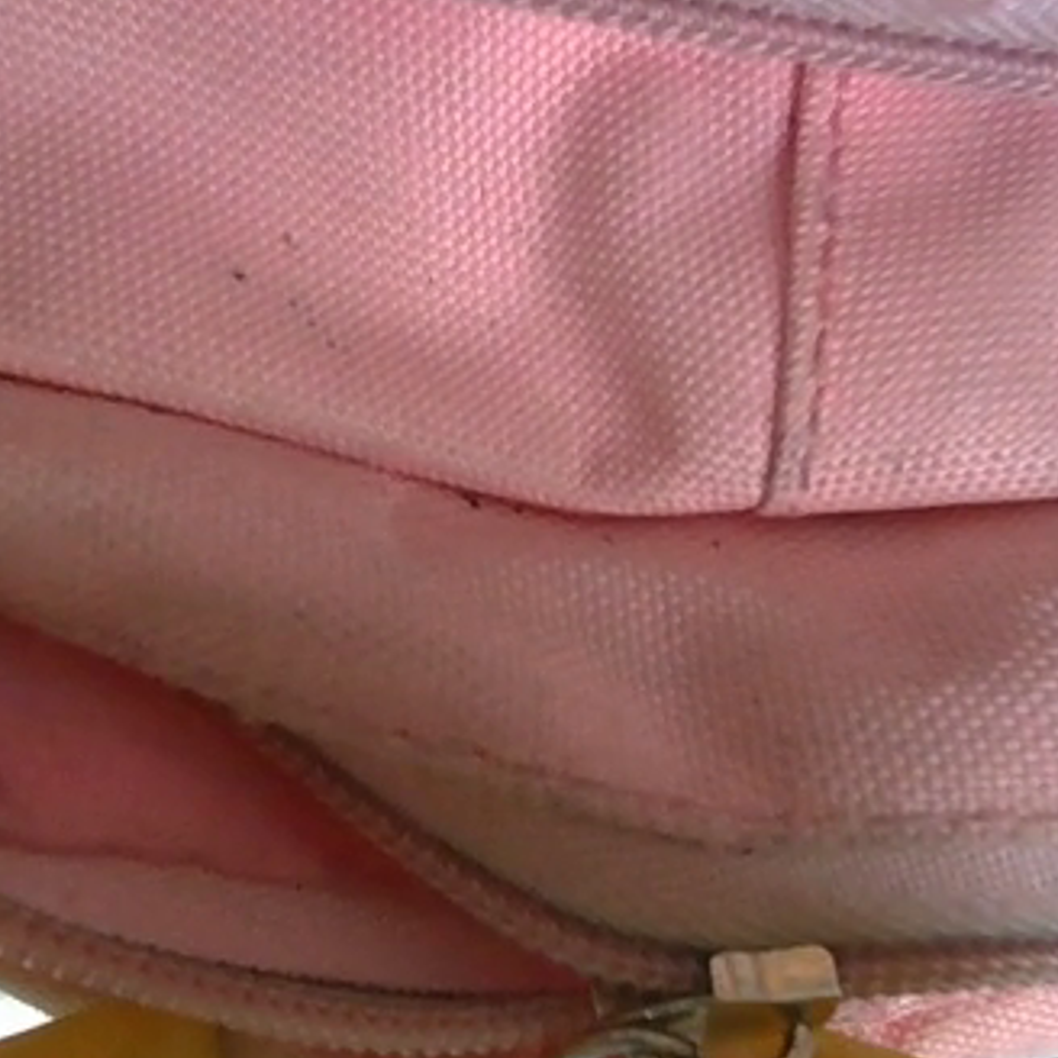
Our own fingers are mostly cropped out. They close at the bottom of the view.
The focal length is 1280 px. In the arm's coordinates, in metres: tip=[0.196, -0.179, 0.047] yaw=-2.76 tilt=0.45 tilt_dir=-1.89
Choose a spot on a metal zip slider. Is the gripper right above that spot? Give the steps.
Metal zip slider: pixel (733, 1020)
Where the gripper would land: (438, 1055)
Offset right in the picture ≈ 0.012 m
Offset up in the picture ≈ 0.010 m
Picture right, in the arm's axes = (cos(yaw), sin(yaw)) = (cos(-2.76), sin(-2.76)) = (-0.928, -0.372)
Picture up, in the arm's axes = (-sin(yaw), cos(yaw)) = (0.372, -0.928)
Move = offset right * picture right + offset up * picture up = 0.012 * (-0.928, -0.372) + 0.010 * (0.372, -0.928) = (-0.007, -0.014) m
Target = tip + move = (0.196, -0.179) + (-0.007, -0.014) = (0.189, -0.193) m
Distance to move = sqrt((-0.007)^2 + (-0.014)^2) = 0.016 m
Lined up (within 0.02 m)? 0.016 < 0.02, so yes
